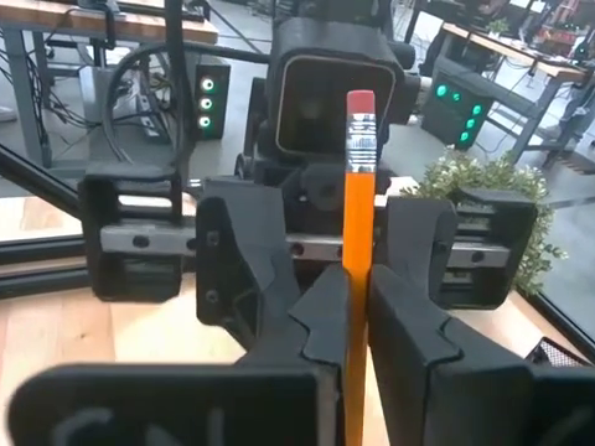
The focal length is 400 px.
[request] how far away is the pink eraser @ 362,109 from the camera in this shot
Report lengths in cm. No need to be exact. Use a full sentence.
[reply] Along the camera's viewing axis, the pink eraser @ 362,109 is 10 centimeters out.
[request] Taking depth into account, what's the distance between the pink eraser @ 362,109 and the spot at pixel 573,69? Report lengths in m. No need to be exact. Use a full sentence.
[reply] The pink eraser @ 362,109 and the spot at pixel 573,69 are 3.57 meters apart.
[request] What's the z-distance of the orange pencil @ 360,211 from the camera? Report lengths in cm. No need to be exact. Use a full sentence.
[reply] The orange pencil @ 360,211 sits 10 centimeters from the camera.
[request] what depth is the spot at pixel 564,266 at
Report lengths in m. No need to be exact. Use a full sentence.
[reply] The depth of the spot at pixel 564,266 is 2.30 meters.
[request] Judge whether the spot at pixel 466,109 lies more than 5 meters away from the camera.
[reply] No
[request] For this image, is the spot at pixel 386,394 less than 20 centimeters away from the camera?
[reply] Yes
